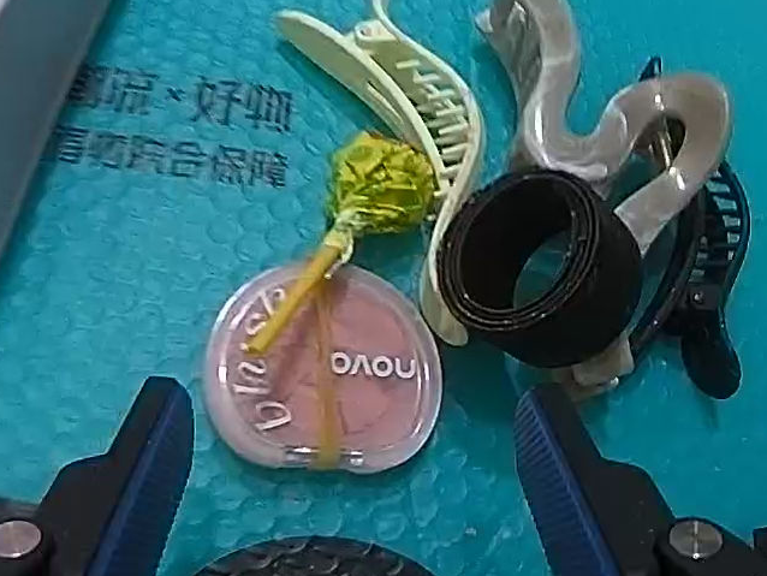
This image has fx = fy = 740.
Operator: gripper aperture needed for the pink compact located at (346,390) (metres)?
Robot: around 0.054 metres
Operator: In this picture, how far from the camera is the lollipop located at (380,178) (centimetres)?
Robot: around 17.7 centimetres
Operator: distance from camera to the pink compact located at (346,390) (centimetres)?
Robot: around 16.3 centimetres
